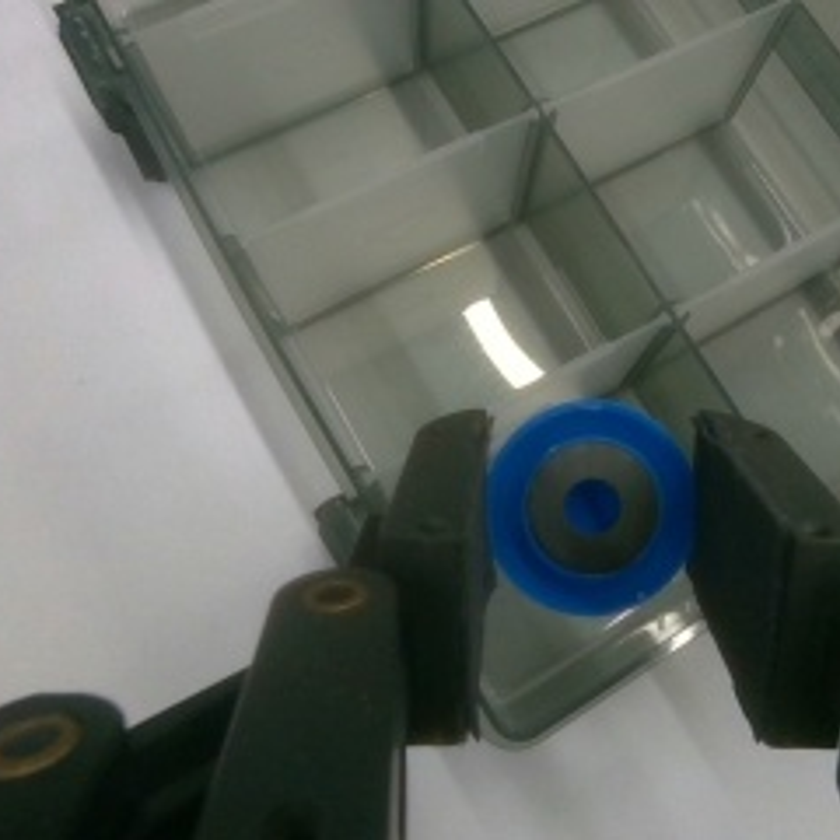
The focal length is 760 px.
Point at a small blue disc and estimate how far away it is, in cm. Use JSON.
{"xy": [568, 509], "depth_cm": 8.9}
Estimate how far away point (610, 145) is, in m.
0.174
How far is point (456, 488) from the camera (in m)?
0.077
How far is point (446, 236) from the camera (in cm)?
17.2
